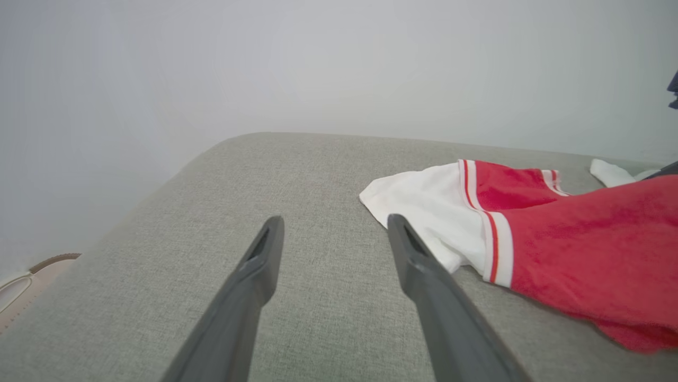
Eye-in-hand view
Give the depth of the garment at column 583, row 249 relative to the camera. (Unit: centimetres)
About 19.1 centimetres.

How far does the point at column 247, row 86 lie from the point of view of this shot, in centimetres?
About 54.8 centimetres.

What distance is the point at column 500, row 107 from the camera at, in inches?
About 19.2 inches.

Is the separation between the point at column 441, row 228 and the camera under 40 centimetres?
Yes.

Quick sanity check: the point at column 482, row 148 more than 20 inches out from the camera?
No.

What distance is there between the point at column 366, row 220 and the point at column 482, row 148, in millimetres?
About 219 millimetres.

